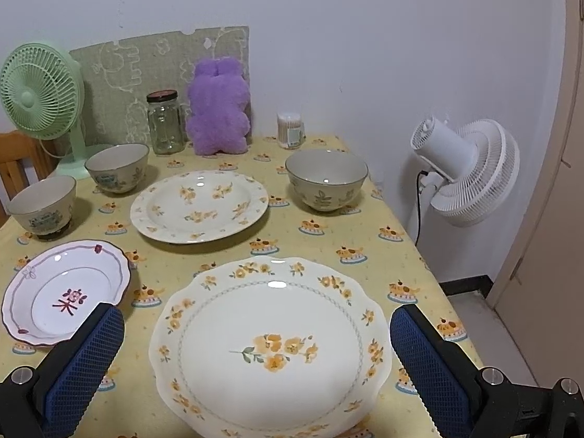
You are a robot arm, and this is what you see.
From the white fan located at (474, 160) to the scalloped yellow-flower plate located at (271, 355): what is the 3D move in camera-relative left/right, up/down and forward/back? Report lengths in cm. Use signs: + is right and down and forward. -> (-49.5, 25.8, -34.0)
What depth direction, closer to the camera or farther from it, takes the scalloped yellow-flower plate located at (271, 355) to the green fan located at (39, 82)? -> farther
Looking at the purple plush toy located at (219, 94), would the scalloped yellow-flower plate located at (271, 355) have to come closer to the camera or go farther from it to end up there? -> farther
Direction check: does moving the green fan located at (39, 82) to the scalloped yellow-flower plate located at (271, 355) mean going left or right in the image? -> right
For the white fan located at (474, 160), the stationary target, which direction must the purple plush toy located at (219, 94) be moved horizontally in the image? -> right
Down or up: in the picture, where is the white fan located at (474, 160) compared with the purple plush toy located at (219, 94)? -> down
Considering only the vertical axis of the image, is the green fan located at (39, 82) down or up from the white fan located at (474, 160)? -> up
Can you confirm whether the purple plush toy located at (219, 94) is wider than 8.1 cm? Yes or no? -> yes
